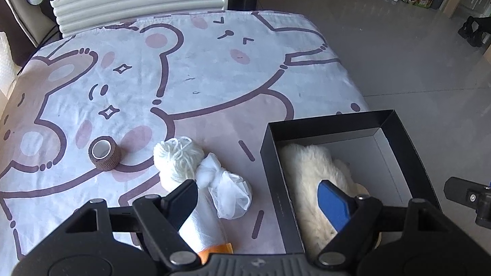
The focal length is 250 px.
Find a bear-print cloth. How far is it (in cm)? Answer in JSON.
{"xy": [210, 78], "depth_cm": 42.1}
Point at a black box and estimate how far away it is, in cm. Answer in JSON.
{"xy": [377, 150], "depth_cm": 37.5}
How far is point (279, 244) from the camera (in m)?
0.28
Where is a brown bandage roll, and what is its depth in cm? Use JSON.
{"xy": [105, 153], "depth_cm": 29.2}
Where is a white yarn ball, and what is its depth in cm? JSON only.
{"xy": [178, 157], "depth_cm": 28.4}
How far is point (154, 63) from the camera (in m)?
0.43
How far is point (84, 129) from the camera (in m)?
0.33
